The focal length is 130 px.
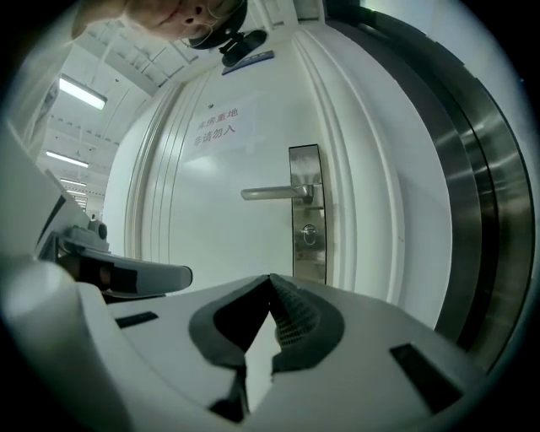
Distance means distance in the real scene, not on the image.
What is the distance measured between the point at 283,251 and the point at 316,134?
282 mm

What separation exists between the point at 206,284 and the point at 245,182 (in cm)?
29.7

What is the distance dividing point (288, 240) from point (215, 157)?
12.55 inches

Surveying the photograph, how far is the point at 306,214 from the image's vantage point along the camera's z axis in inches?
9.69

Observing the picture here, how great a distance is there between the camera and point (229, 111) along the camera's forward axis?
0.369m

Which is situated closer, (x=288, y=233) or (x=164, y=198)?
(x=288, y=233)

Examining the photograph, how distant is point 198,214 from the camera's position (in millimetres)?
341

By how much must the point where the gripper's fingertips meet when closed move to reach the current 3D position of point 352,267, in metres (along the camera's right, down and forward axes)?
(0.146, 0.037, 0.079)

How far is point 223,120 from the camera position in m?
0.370

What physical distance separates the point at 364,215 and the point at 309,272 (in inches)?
5.70

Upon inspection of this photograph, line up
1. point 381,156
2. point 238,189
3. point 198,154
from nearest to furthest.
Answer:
1. point 381,156
2. point 238,189
3. point 198,154

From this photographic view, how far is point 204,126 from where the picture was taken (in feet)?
1.297

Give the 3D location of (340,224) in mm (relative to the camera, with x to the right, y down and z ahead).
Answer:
(126, 18, 210)

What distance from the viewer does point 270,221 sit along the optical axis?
0.907 ft

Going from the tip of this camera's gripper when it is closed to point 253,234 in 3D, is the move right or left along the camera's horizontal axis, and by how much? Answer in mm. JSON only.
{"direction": "left", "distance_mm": 30}

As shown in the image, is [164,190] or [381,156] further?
[164,190]

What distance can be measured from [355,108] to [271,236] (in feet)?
1.122

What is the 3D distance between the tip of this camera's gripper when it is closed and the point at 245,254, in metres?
0.187

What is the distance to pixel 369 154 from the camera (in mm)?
185

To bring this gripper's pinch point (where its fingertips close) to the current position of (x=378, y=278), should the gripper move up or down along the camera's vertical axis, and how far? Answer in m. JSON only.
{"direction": "down", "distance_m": 0.052}

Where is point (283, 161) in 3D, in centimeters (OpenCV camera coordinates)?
(3.2, -12.5, 28.5)

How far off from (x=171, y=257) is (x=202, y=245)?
0.549ft

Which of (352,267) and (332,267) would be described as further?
(332,267)

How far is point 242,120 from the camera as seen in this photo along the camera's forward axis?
0.343 m

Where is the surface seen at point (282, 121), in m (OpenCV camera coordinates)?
(0.033, -0.255, 0.301)

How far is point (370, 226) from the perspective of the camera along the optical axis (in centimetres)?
17.7

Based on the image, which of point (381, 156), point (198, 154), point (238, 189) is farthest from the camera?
point (198, 154)
